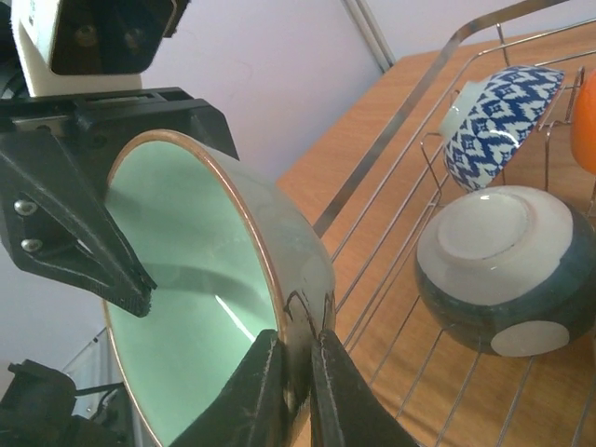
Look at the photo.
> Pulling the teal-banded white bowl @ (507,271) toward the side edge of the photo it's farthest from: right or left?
Left
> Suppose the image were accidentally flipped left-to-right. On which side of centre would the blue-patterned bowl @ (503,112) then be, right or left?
Left
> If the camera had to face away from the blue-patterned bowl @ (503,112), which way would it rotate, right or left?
Left
